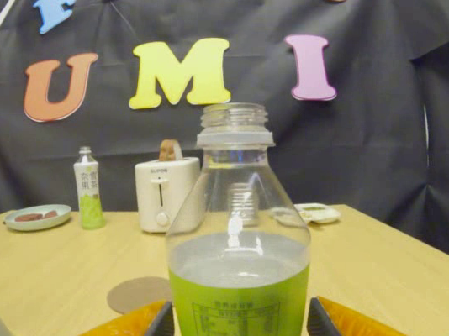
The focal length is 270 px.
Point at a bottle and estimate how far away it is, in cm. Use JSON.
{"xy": [240, 233], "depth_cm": 11.4}
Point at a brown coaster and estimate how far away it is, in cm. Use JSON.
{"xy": [146, 290], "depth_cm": 32.3}
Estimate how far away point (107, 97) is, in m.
0.78
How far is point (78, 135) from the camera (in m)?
0.78
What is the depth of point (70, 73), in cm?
74.1
